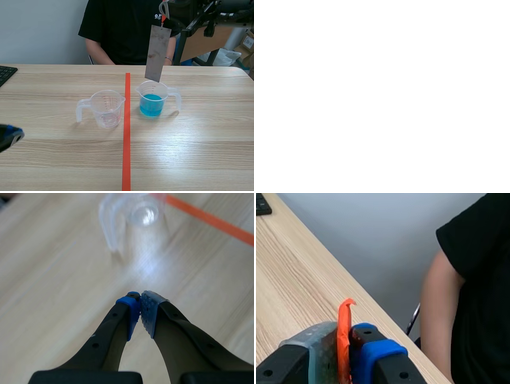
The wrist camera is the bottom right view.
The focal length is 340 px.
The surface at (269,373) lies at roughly 8.6 cm from the camera.
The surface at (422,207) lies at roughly 84.9 cm from the camera.
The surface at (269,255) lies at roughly 62.7 cm from the camera.
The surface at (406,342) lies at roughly 55.6 cm from the camera.
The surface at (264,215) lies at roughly 71.8 cm from the camera.
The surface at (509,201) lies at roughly 62.2 cm from the camera.
